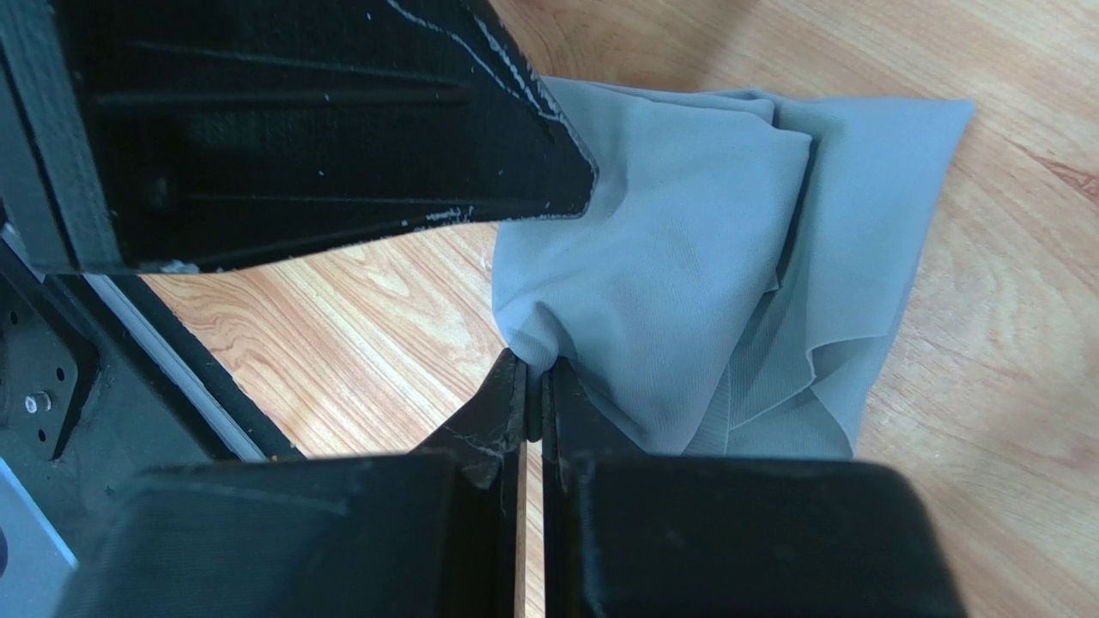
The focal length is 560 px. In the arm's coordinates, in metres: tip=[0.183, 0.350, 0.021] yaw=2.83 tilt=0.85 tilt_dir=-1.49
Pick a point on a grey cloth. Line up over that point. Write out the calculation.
Grey cloth: pixel (715, 294)
Spot straight below the gripper: (552, 364)
Offset right in the image ≈ 0.045 m
Offset up in the image ≈ 0.022 m
Image right, in the arm's axes = (cos(yaw), sin(yaw)) = (cos(2.83), sin(2.83)) = (-0.952, 0.307)
Image up, in the arm's axes = (-sin(yaw), cos(yaw)) = (-0.307, -0.952)
Move = offset right × image right + offset up × image up = 0.045 × (-0.952, 0.307) + 0.022 × (-0.307, -0.952) = (-0.050, -0.007) m
Goal = tip + move = (0.183, 0.350) + (-0.050, -0.007) = (0.133, 0.343) m
Length of the move = √((-0.050)² + (-0.007)²) = 0.050 m
Already lined up (within 0.02 m)? 0.050 ≥ 0.02, so no
